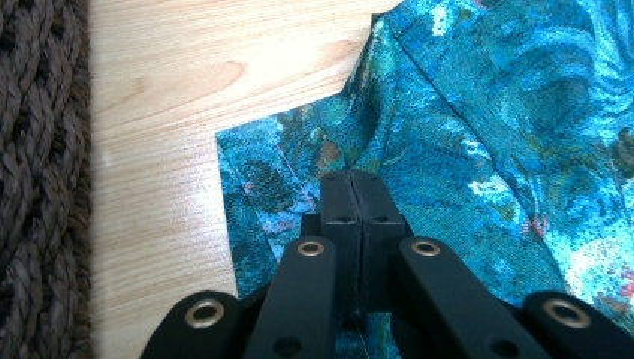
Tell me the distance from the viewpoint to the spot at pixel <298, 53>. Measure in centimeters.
Roughly 14.0 centimeters from the viewpoint.
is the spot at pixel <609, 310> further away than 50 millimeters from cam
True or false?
true
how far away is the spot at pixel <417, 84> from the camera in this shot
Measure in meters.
It's 0.127 meters away.
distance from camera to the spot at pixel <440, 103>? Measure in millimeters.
I'd say 123 millimeters.
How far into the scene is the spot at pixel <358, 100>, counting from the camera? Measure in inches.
4.8 inches from the camera.
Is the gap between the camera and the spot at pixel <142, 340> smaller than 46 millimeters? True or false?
false
